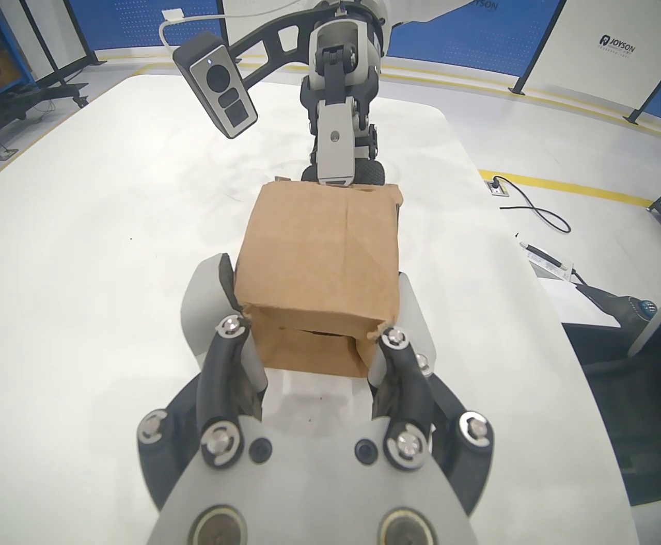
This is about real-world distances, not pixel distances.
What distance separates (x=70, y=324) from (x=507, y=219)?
1.58 meters

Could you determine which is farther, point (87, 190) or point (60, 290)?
point (87, 190)

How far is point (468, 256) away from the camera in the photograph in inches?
9.26

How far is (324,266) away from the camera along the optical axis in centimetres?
10.7

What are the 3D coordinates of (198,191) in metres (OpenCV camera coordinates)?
(-0.123, -0.091, 0.256)

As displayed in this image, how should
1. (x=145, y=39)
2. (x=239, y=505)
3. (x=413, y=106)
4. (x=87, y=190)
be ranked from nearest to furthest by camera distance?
1. (x=239, y=505)
2. (x=87, y=190)
3. (x=413, y=106)
4. (x=145, y=39)

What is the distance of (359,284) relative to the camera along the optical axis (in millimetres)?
103

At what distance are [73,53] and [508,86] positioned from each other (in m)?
4.44

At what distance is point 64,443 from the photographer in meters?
0.12

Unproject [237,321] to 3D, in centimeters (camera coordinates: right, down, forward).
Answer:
(-2.8, 1.6, 8.9)

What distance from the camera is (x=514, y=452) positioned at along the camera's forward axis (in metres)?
0.14

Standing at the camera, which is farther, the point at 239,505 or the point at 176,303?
the point at 176,303

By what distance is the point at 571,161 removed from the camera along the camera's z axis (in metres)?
1.58

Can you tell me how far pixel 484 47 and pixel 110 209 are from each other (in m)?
3.36

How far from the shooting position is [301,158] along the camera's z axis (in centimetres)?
30.4

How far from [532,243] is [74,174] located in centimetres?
154.9

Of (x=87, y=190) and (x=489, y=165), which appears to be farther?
(x=489, y=165)

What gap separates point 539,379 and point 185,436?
0.23 metres

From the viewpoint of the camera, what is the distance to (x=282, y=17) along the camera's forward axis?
0.588 feet

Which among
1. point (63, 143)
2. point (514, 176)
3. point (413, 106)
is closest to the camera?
point (63, 143)

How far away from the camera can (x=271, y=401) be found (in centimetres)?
14.8

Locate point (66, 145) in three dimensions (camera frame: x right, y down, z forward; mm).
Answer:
(-321, -170, 291)

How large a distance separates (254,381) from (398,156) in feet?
1.14
